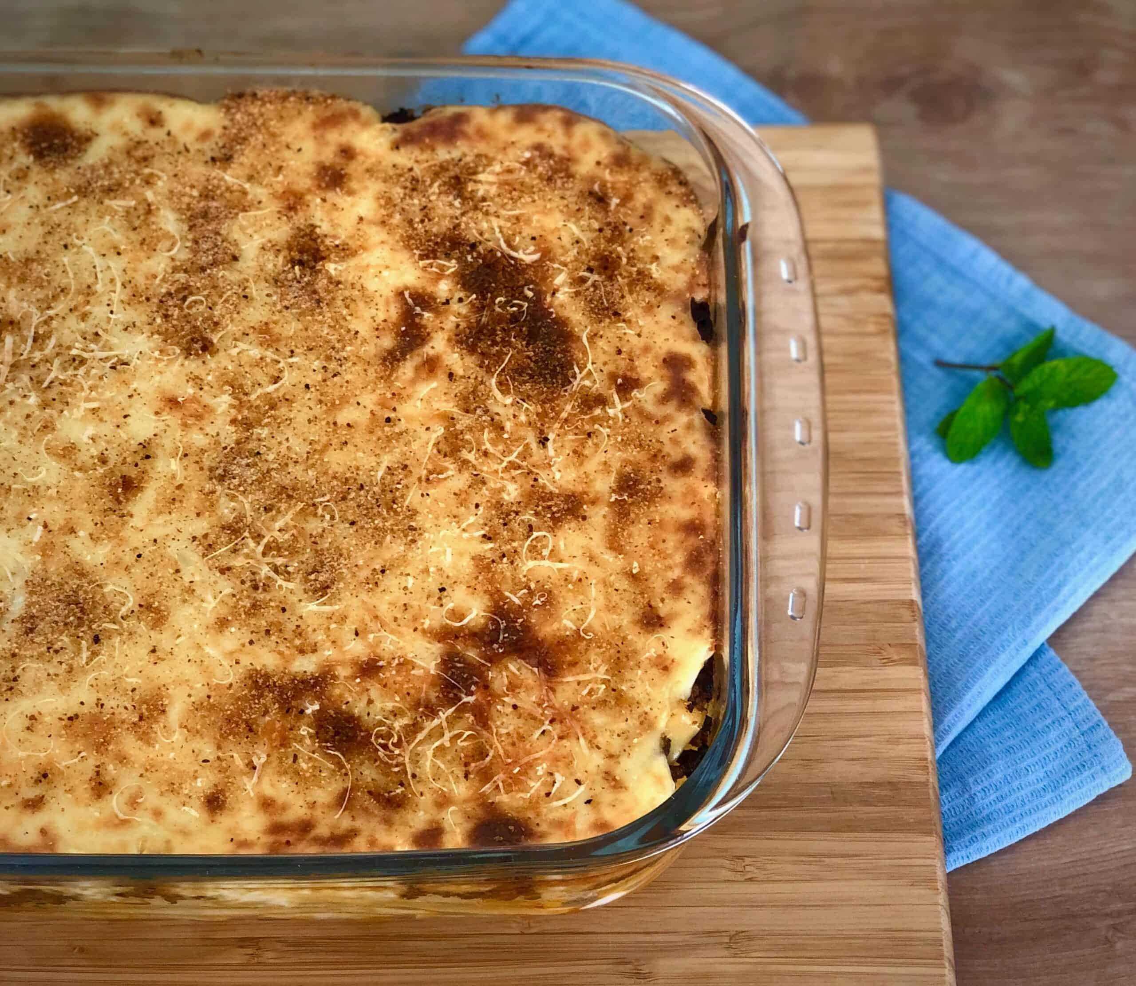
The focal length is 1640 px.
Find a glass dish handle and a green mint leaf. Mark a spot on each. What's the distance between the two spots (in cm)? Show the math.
Glass dish handle: at (770, 463), depth: about 48.9 cm
Green mint leaf: at (1066, 382), depth: about 52.4 cm
Offset across the image: about 10.2 cm
Depth offset = 52.4 - 48.9 = 3.5 cm
Total distance = sqrt(offset across the image^2 + depth offset^2) = sqrt(10.2^2 + 3.5^2) = 10.8 cm
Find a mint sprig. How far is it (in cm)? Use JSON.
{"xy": [1021, 399], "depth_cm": 53.0}
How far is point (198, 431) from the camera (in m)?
0.48
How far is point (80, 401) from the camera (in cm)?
47.5
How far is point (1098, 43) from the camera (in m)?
0.60
